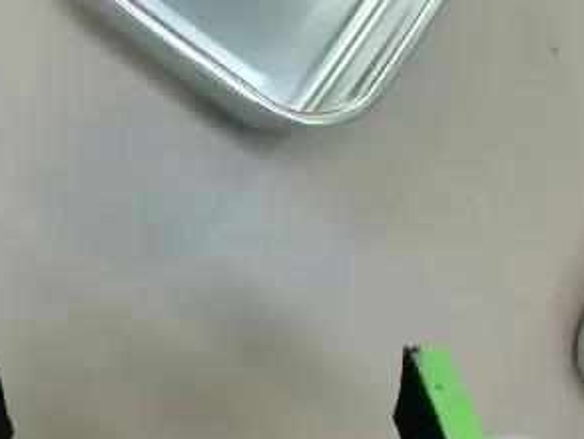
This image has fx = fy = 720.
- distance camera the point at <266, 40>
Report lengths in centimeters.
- Roughly 26.5 cm.
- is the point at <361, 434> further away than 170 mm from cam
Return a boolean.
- True
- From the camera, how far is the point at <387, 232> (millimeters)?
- About 276 mm.
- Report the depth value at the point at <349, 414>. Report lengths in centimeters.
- It's roughly 26.8 cm from the lens.
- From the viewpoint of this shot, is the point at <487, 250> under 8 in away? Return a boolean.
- False
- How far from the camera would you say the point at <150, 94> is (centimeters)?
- Somewhere near 25.2 cm.
